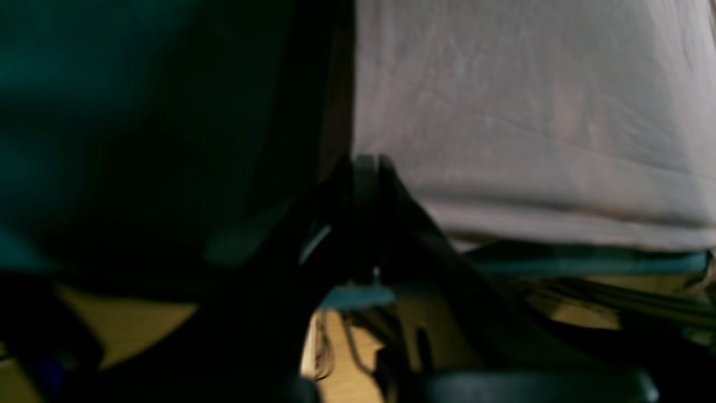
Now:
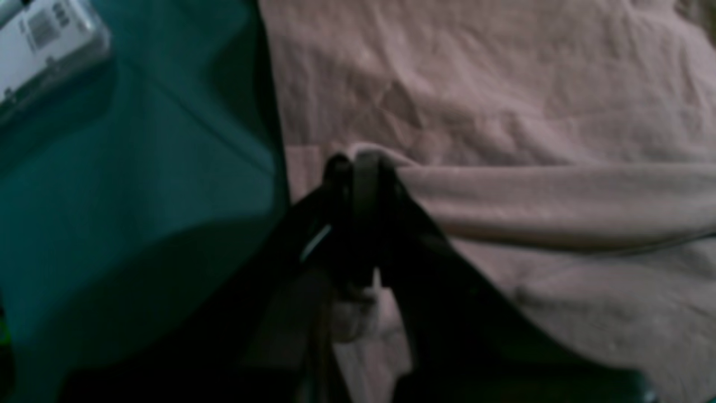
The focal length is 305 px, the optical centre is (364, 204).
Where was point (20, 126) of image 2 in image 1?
out of view
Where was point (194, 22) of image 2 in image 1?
out of view
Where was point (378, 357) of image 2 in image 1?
out of view
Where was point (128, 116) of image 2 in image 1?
out of view
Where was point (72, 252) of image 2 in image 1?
out of view
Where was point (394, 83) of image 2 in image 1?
out of view
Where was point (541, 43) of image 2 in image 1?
out of view
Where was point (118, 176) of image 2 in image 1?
out of view
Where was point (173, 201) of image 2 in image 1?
out of view
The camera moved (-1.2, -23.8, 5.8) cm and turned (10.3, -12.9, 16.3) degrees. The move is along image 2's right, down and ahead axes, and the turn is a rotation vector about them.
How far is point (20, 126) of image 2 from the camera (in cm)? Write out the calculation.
Same point in image 1: out of view, so can't triangulate
Depth ≈ 13.0 cm
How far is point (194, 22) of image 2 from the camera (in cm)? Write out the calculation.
Same point in image 1: out of view, so can't triangulate
Depth ≈ 15.3 cm
